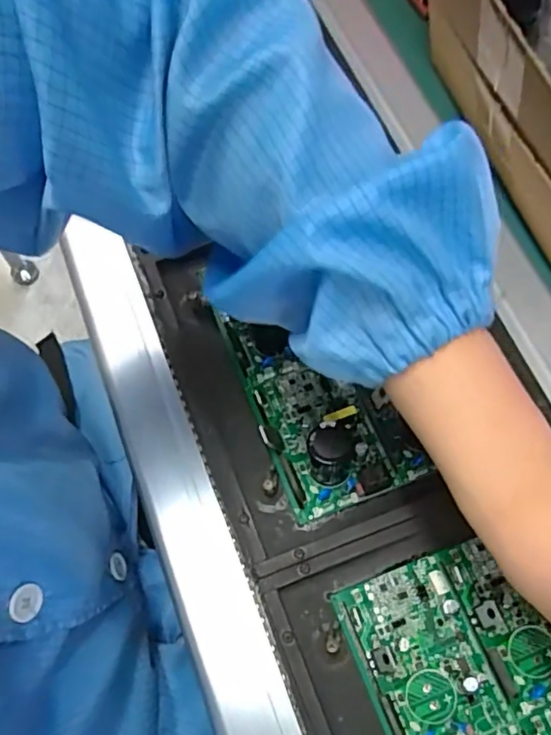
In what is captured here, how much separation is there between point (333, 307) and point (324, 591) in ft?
0.63

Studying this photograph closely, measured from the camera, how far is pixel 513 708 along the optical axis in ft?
1.01

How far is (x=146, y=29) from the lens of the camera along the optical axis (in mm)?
259

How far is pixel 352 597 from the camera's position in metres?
0.35

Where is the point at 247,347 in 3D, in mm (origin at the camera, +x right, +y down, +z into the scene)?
(-19, -10, 450)

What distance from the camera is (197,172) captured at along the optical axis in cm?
28.8

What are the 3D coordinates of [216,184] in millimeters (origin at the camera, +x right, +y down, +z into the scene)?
(-25, -77, 286)

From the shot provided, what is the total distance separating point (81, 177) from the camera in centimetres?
25.3

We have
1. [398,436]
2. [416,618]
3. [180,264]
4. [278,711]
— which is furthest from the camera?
[278,711]

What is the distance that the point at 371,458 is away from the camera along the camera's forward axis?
395 mm

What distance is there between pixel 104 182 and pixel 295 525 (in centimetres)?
22.8

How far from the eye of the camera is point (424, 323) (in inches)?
9.76

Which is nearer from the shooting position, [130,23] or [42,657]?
[130,23]

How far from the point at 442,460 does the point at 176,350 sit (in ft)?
0.82

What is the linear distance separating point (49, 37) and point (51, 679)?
0.29m

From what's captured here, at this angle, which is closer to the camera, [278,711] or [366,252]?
[366,252]

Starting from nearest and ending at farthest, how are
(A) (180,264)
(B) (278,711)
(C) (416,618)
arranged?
(C) (416,618) → (A) (180,264) → (B) (278,711)

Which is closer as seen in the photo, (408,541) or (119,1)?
(119,1)

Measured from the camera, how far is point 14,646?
0.28m

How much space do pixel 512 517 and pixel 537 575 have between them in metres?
0.03

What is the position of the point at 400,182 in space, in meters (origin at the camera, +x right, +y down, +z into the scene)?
(0.049, -0.067, 0.241)

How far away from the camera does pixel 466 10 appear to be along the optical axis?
456 mm

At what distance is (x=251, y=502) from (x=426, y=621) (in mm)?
137
